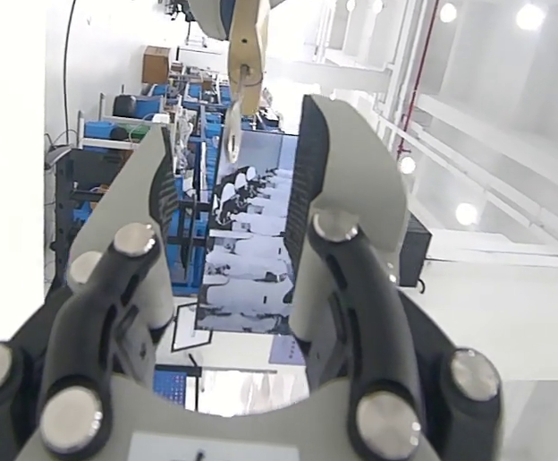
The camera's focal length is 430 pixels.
I'm trying to figure out how much farther back the point at x=476, y=157 is than the point at x=132, y=11. Any idea?
193 centimeters

The point at x=380, y=63 or the point at x=511, y=190, which one's closer?
the point at x=511, y=190

Order the point at x=552, y=59 and the point at x=59, y=155 by distance to the camera: which is closest?
the point at x=59, y=155

Measure the point at x=476, y=157 to the point at x=380, y=63, straight line.
247 centimeters

I'd like the distance from the camera to the point at x=107, y=89.
380 centimeters

Tell me the distance between the point at x=59, y=155 and the point at x=132, y=11.
297 centimeters

Distance between the point at x=511, y=190 and the point at x=107, y=89 please
492 centimeters

